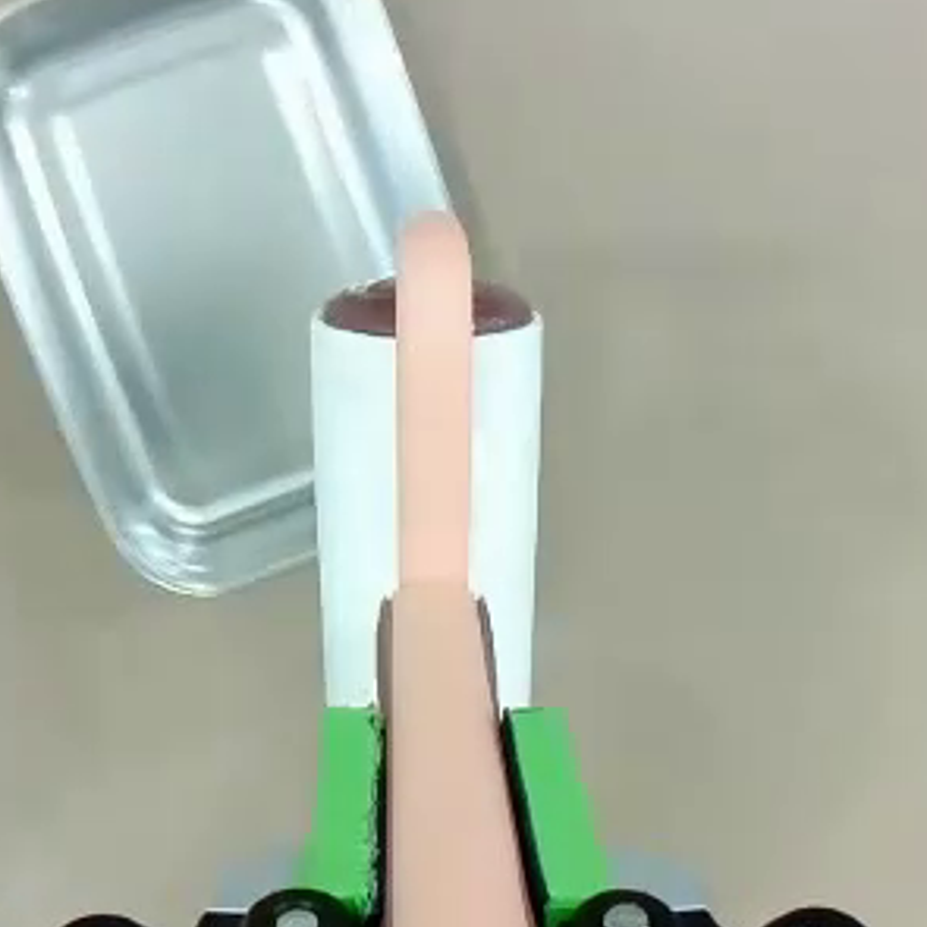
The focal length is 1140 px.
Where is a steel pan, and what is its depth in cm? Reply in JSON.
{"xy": [202, 234], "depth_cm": 36.6}
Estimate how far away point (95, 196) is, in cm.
35.3
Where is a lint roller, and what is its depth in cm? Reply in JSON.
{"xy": [428, 485], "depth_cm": 18.3}
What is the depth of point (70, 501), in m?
0.371
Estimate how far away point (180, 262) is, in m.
0.366
